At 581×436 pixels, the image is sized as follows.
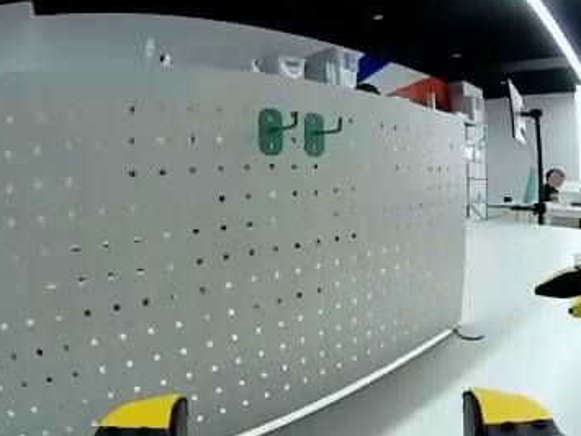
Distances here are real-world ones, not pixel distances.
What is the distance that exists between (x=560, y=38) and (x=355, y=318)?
13.170 feet

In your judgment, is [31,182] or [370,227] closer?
[31,182]

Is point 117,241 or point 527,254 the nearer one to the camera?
point 117,241

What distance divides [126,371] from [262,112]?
26.1 centimetres

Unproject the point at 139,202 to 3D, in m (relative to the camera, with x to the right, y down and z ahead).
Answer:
(-0.120, -0.013, 0.257)

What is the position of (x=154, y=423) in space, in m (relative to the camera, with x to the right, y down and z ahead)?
(-0.040, 0.057, 0.080)

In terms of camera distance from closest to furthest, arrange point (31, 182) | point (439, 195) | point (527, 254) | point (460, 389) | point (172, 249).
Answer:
point (31, 182)
point (172, 249)
point (460, 389)
point (439, 195)
point (527, 254)

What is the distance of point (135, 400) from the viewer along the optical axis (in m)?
0.256

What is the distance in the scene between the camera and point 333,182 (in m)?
0.364

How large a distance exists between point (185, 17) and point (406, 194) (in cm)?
295.3

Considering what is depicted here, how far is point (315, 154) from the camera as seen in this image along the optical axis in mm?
347

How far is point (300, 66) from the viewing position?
2774 mm

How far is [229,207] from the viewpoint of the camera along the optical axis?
301 mm

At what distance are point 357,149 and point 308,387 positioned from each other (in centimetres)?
27.7

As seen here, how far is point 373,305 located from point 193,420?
25.3 centimetres

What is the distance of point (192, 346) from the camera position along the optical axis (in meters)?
0.287

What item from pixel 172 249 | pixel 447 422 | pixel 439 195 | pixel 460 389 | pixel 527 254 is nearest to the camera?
pixel 172 249

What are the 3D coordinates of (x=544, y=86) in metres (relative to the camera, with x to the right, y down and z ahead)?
(3.906, -2.162, 4.079)

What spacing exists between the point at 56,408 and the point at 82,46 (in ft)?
9.296

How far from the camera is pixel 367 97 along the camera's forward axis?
1.259 feet

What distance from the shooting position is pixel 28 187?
0.672 ft

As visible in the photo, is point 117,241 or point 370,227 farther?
point 370,227

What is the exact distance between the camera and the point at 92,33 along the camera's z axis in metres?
2.153
